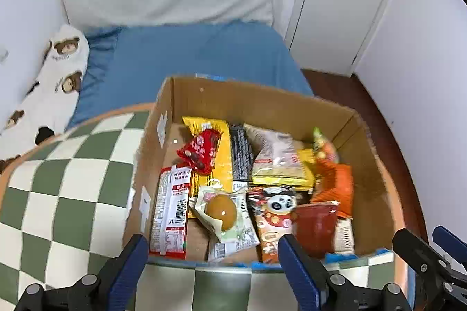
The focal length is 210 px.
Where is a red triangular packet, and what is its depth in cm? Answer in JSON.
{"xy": [202, 152], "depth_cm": 27.1}
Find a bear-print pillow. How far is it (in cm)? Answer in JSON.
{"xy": [54, 82], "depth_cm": 81.1}
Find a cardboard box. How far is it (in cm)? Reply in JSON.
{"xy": [259, 96], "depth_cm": 30.7}
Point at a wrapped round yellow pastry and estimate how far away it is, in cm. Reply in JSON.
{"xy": [220, 211], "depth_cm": 24.5}
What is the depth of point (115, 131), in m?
0.363
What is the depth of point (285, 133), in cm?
36.8
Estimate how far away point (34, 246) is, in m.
0.252
